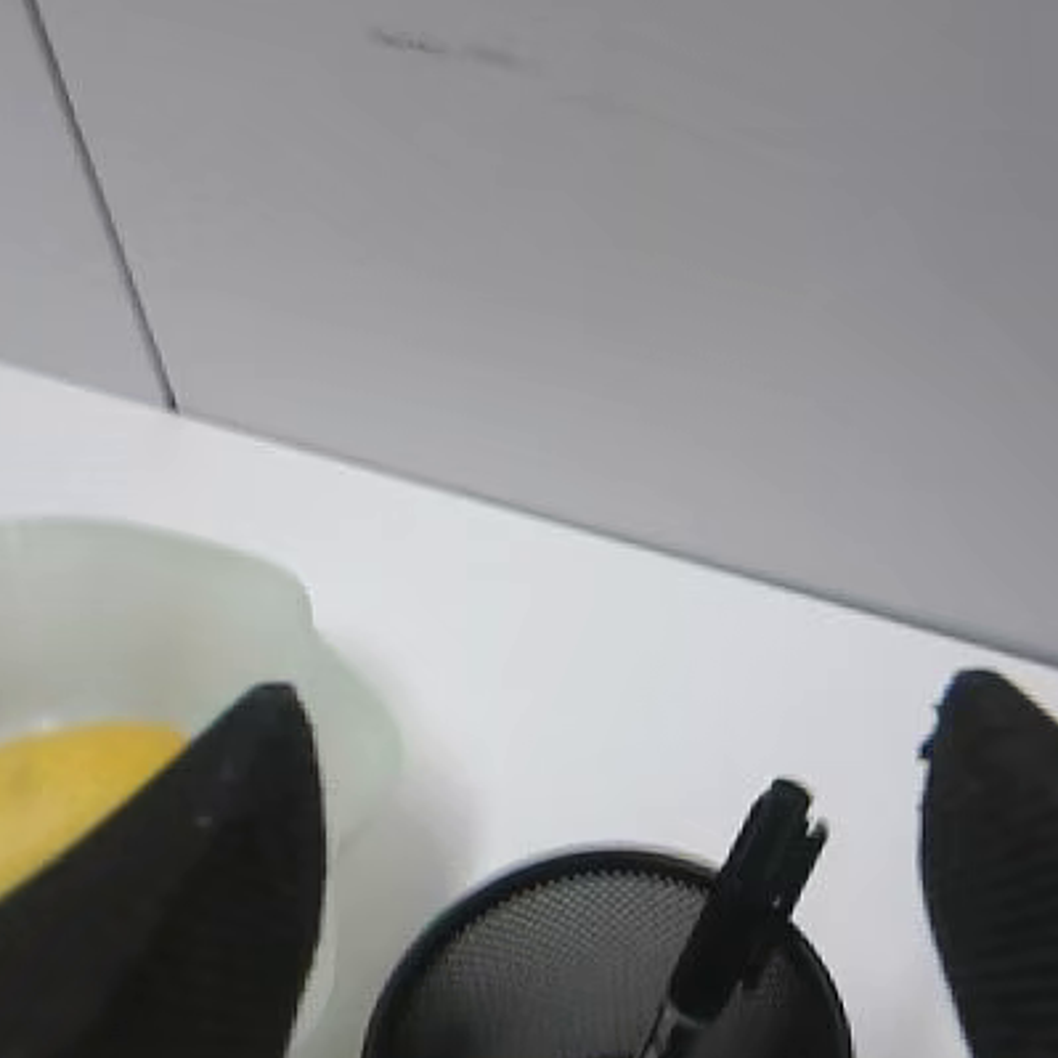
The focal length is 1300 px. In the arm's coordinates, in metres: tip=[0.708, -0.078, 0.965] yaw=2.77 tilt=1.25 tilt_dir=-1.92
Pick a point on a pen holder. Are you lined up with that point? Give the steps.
Pen holder: pixel (510, 1024)
Going straight down, the gripper lands: below the image
Offset right in the image ≈ -0.030 m
Offset up in the image ≈ 0.042 m
Image right, in the arm's axes = (cos(yaw), sin(yaw)) = (cos(2.77), sin(2.77)) = (-0.932, 0.363)
Image up, in the arm's axes = (-sin(yaw), cos(yaw)) = (-0.363, -0.932)
Move = offset right * image right + offset up * image up = -0.030 * (-0.932, 0.363) + 0.042 * (-0.363, -0.932) = (0.013, -0.050) m
New position = tip + move = (0.708, -0.078) + (0.013, -0.050) = (0.721, -0.128) m
Length of the move = sqrt(0.013^2 + (-0.050)^2) = 0.052 m
Lined up (within 0.02 m)? 0.052 >= 0.02, so no
